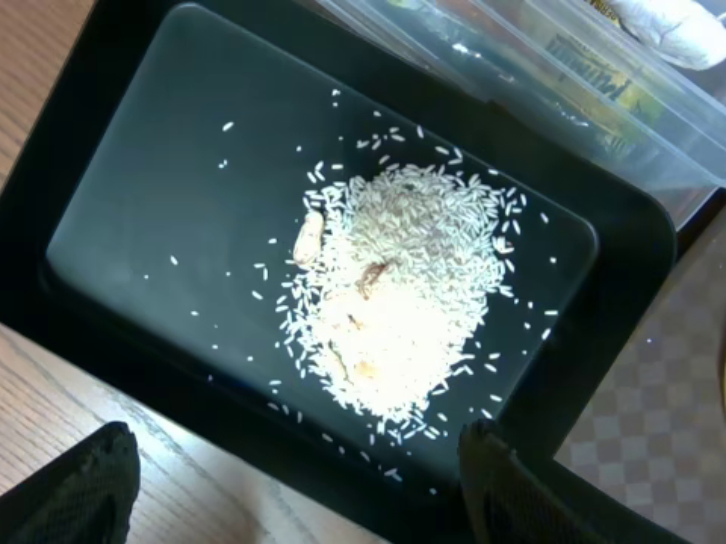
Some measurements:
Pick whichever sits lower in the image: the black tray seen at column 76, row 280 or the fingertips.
The fingertips are lower in the image.

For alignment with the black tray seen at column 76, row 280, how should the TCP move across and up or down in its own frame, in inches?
The gripper should go 4.5 in left and 1.8 in down.

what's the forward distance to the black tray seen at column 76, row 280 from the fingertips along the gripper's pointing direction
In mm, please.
Something like 159 mm.

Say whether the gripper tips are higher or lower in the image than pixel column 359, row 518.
In the image, the gripper tips appear higher than pixel column 359, row 518.

